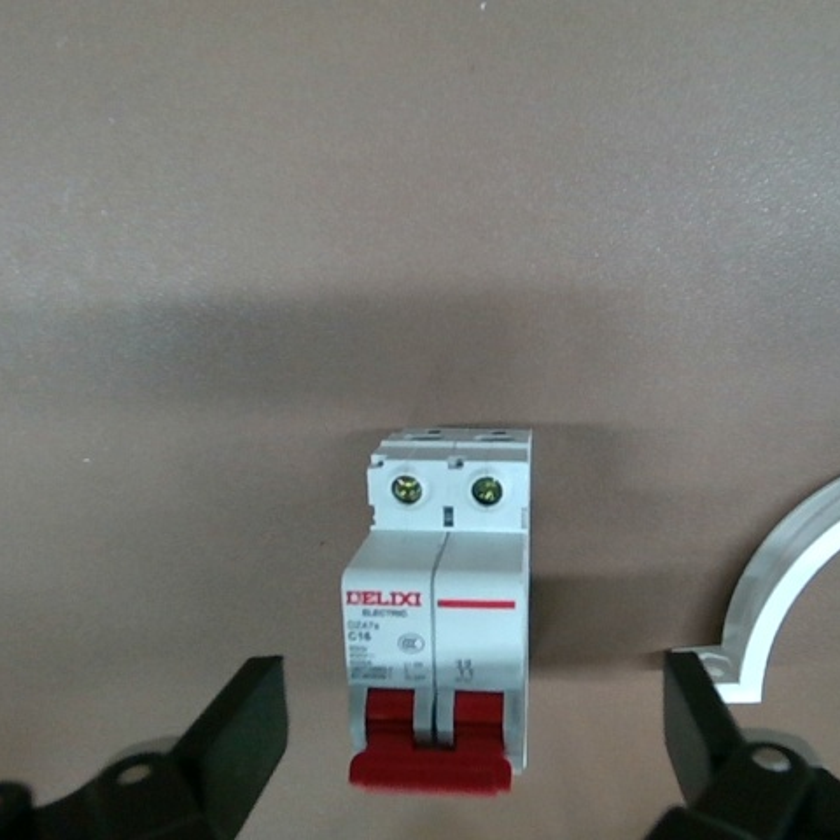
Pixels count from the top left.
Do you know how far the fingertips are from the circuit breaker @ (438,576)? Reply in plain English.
Straight-line range from the fingertips to the circuit breaker @ (438,576): 0.045 m.

